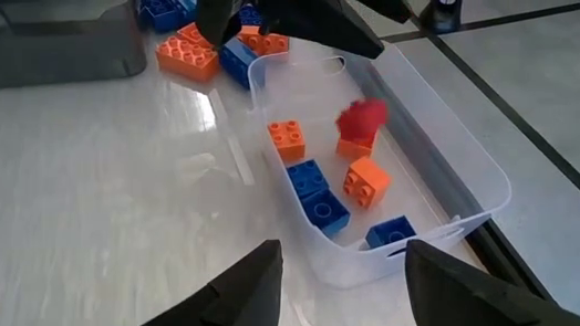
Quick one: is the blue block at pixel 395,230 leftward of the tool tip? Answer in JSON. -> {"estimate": false}
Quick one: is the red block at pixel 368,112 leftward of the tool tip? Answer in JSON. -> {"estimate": false}
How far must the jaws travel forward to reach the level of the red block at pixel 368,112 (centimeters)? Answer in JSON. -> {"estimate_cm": 21}
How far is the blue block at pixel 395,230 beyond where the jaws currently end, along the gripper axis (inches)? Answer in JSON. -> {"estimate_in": 6}
